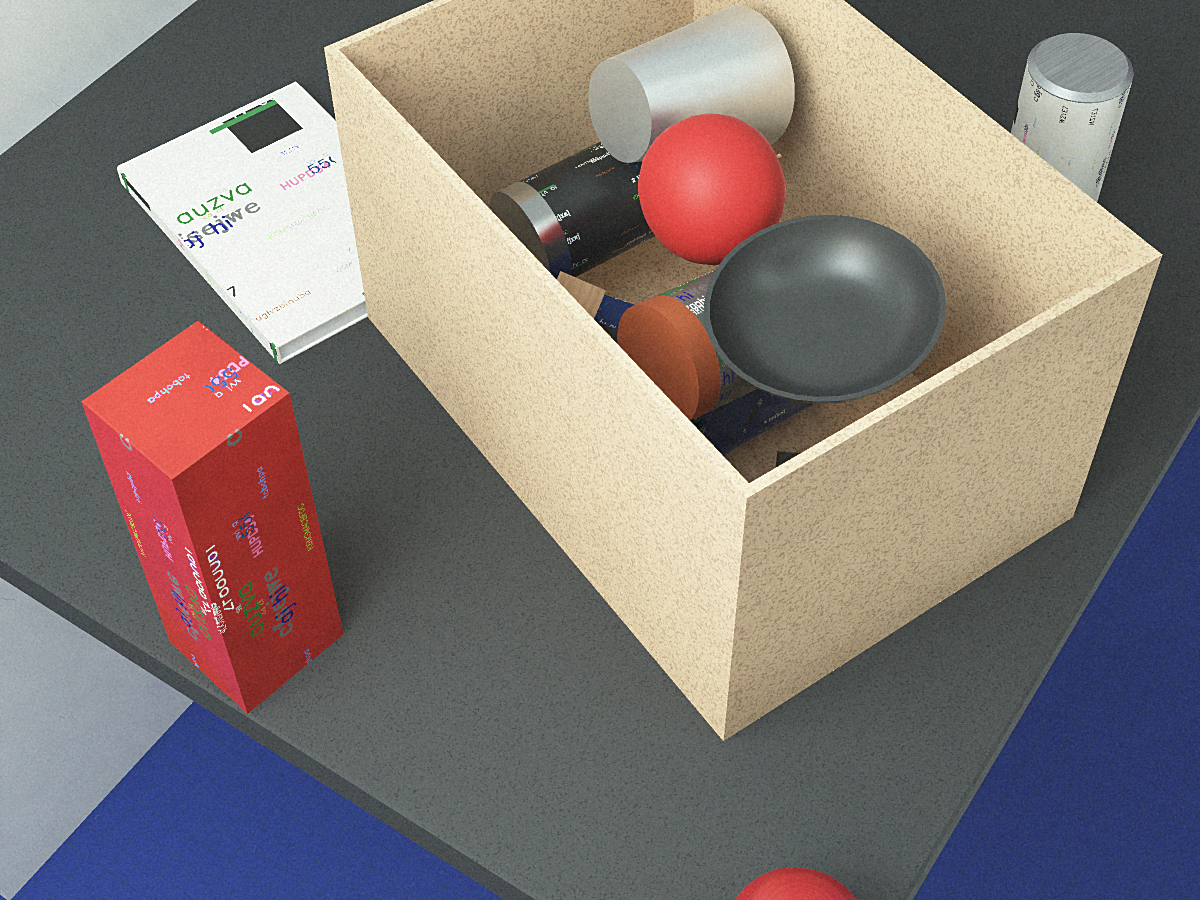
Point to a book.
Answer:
(262, 217)

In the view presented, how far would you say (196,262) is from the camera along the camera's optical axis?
3.865ft

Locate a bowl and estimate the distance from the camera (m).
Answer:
(824, 309), 0.941 m

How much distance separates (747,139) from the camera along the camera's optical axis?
0.955 meters

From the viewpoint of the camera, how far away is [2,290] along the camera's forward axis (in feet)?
3.860

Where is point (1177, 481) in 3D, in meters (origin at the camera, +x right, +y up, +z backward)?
(0.675, -0.037, -2.088)

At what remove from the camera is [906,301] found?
0.928m

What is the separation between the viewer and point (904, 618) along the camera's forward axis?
1004 millimetres

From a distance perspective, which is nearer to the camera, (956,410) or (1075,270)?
(956,410)

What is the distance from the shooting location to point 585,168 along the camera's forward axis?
106.2 centimetres

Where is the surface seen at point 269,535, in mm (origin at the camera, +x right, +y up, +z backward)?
(-166, -43, -896)

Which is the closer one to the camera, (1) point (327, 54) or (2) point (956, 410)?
(2) point (956, 410)

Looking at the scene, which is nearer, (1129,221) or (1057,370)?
(1057,370)

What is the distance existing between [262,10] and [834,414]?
1.861ft

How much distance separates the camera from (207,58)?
1321 mm

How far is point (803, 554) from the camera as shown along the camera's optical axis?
86.7 centimetres

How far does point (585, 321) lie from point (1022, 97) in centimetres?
43.0

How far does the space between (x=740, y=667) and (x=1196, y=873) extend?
1064 mm

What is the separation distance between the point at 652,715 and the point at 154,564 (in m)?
0.278
